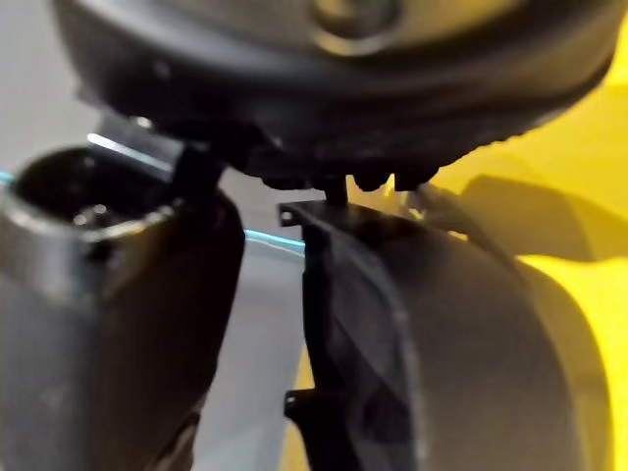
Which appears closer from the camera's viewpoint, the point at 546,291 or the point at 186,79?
the point at 186,79

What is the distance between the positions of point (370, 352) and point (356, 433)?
0.021 metres

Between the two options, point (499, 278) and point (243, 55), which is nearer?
point (243, 55)

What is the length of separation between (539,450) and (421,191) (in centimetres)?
9.8

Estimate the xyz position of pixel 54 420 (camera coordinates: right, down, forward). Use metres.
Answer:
(-0.037, 0.025, 0.041)

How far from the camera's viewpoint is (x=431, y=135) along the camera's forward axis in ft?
0.195

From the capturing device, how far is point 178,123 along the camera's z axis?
0.052 metres

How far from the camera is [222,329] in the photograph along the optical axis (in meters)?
0.073

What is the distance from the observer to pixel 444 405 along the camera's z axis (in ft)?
0.133

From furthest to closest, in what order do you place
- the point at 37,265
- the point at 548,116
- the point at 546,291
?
the point at 546,291 > the point at 548,116 > the point at 37,265

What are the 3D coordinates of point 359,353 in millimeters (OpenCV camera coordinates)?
(9, 25, 66)

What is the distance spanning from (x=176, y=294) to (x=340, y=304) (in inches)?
1.50

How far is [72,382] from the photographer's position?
4.0 centimetres

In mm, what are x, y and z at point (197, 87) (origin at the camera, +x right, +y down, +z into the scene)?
(-19, -24, 46)

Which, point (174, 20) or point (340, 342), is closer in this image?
point (174, 20)

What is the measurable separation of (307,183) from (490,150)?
0.071 m

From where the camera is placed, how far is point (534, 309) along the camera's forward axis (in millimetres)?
78

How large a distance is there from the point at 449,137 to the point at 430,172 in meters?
0.022

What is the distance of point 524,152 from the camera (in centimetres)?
10.5

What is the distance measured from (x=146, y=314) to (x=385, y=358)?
0.133 feet

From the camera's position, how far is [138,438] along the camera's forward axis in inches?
2.07

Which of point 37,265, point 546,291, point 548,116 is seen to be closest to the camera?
point 37,265

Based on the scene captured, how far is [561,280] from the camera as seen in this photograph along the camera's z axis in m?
0.095
